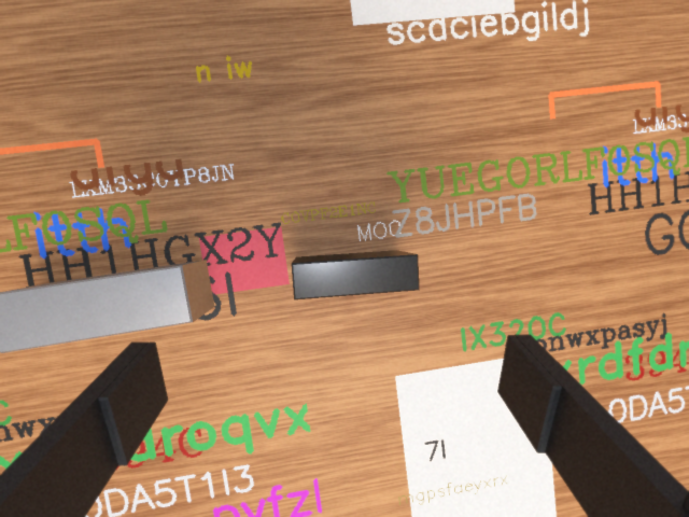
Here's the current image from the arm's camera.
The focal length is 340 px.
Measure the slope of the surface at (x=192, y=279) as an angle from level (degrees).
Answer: Approx. 90 deg
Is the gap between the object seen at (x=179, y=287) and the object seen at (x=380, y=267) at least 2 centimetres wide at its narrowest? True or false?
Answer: True
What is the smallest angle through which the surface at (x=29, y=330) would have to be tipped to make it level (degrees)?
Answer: Approx. 0 deg
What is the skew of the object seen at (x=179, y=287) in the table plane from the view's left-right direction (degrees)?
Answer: Approx. 8 deg
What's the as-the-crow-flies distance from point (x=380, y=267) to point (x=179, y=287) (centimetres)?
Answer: Approx. 9 centimetres
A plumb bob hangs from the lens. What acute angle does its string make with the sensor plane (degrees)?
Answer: Approx. 84 deg
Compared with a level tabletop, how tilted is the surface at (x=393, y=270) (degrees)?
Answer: Approx. 0 deg
